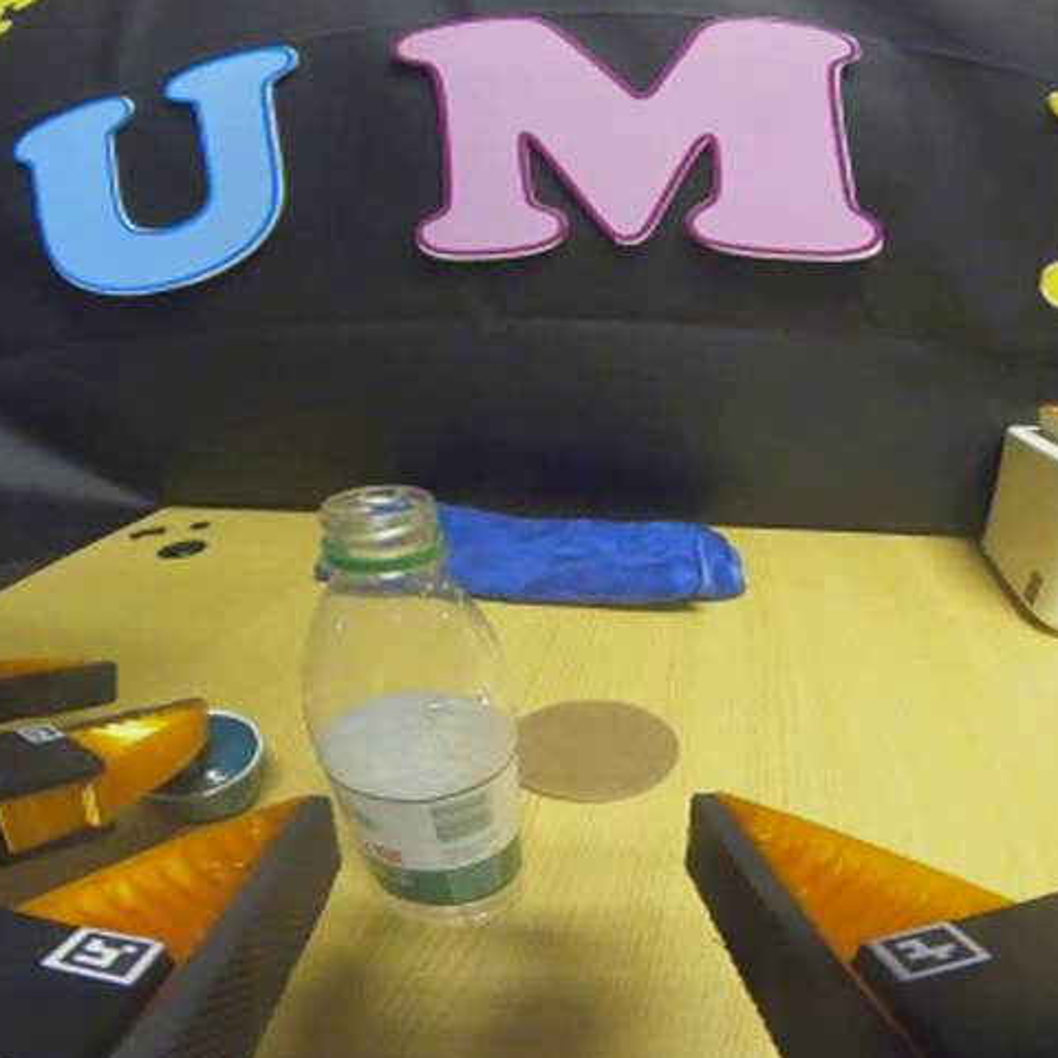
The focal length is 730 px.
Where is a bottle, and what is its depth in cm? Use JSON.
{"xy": [404, 697], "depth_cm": 21.0}
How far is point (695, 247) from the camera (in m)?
0.560
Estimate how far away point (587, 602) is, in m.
0.607
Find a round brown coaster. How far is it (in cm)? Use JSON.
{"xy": [600, 746], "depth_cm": 42.9}
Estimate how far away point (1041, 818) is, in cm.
30.7
